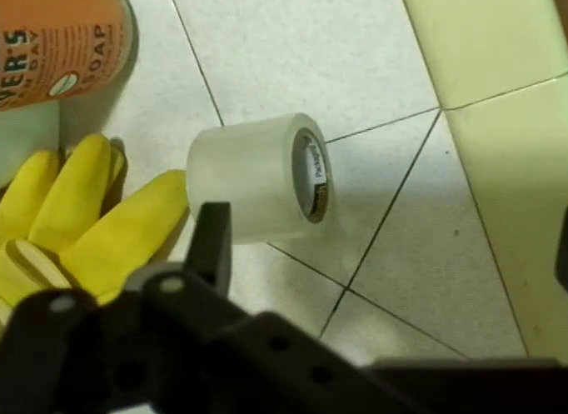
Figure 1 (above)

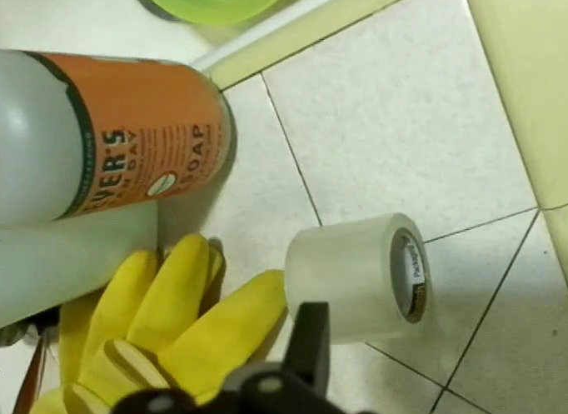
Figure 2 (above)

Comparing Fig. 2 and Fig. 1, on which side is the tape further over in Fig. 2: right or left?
Right

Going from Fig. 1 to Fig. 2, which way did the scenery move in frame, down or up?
Down

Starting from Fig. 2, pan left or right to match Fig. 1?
Right

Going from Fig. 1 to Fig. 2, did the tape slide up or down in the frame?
Down

